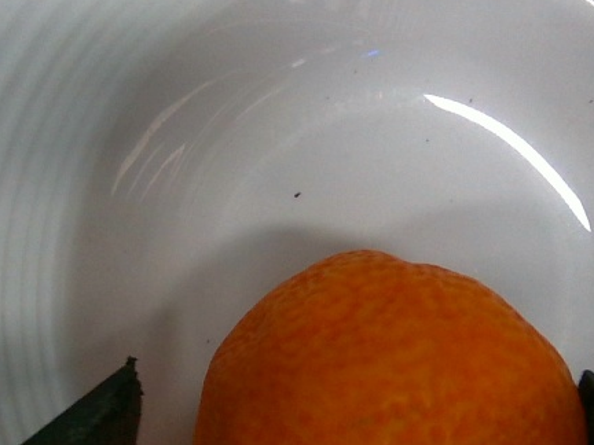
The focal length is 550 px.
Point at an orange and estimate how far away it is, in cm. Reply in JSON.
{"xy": [393, 427], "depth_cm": 7.7}
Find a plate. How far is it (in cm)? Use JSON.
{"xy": [43, 199], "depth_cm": 10.6}
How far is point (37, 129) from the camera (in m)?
0.105
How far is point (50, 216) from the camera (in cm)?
10.6
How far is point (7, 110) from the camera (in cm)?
10.2
